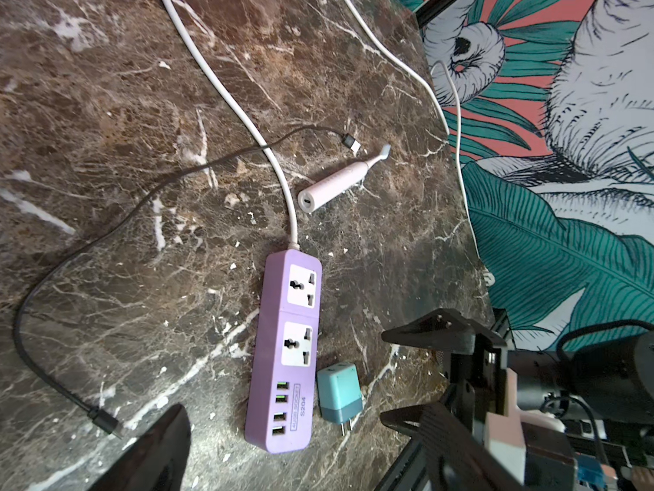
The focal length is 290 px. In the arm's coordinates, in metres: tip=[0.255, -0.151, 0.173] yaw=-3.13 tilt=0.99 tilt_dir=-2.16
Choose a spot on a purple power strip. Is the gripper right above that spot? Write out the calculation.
Purple power strip: pixel (281, 403)
Going straight down, the gripper lands at: (158, 379)
Error right in the picture ≈ 0.088 m
Error up in the picture ≈ -0.020 m
Picture right, in the arm's axes = (cos(yaw), sin(yaw)) = (cos(-3.13), sin(-3.13)) = (-1.000, -0.012)
Picture up, in the arm's axes = (-sin(yaw), cos(yaw)) = (0.012, -1.000)
Move = error right × picture right + error up × picture up = 0.088 × (-1.000, -0.012) + (-0.020) × (0.012, -1.000) = (-0.088, 0.019) m
Goal = tip + move = (0.255, -0.151) + (-0.088, 0.019) = (0.167, -0.132) m
Distance to move = √((-0.088)² + 0.019²) = 0.090 m
Lined up (within 0.02 m)? 0.090 ≥ 0.02, so no
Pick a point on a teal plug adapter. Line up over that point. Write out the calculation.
Teal plug adapter: pixel (338, 388)
Going straight down, the gripper lands at: (158, 379)
Error right in the picture ≈ 0.156 m
Error up in the picture ≈ -0.015 m
Picture right, in the arm's axes = (cos(yaw), sin(yaw)) = (cos(-3.13), sin(-3.13)) = (-1.000, -0.012)
Picture up, in the arm's axes = (-sin(yaw), cos(yaw)) = (0.012, -1.000)
Move = error right × picture right + error up × picture up = 0.156 × (-1.000, -0.012) + (-0.015) × (0.012, -1.000) = (-0.156, 0.013) m
Goal = tip + move = (0.255, -0.151) + (-0.156, 0.013) = (0.099, -0.138) m
Distance to move = √((-0.156)² + 0.013²) = 0.157 m
Already lined up (within 0.02 m)? 0.157 ≥ 0.02, so no
